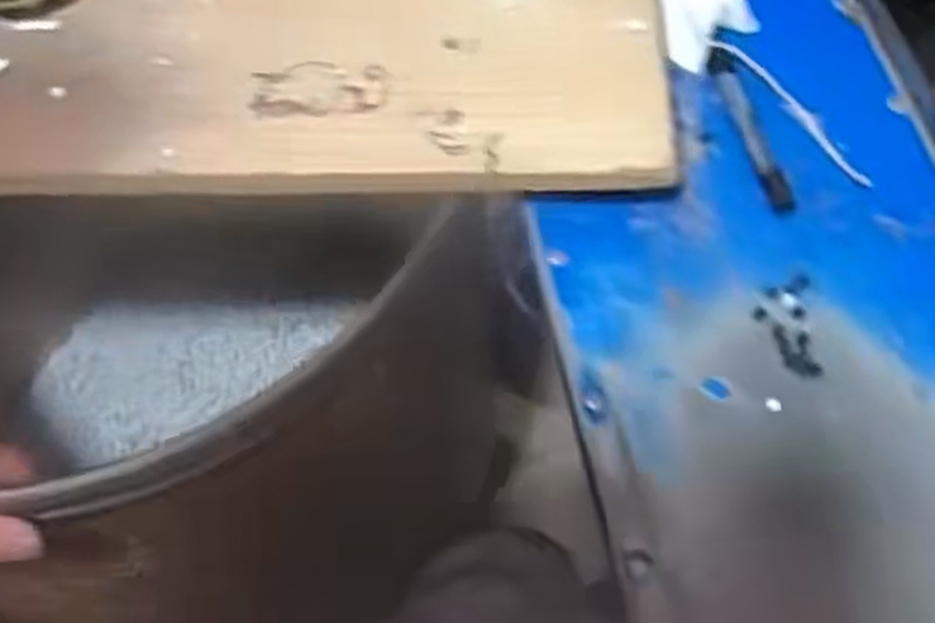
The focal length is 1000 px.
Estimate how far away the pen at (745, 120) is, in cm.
59.7
